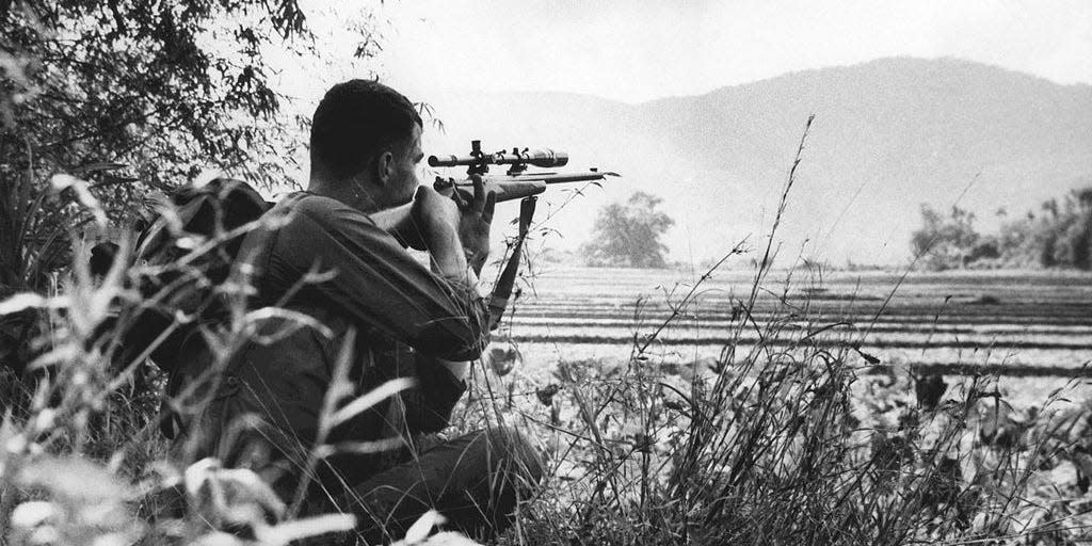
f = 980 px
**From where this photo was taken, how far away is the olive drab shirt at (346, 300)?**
78.1 inches or so.

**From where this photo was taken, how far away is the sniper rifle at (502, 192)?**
118.2 inches or so.

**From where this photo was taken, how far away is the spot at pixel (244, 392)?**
76.2 inches or so.

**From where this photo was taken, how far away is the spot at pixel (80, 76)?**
167.0 inches or so.

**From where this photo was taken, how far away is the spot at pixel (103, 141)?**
163.6 inches or so.

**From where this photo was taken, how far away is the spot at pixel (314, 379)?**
77.4 inches or so.

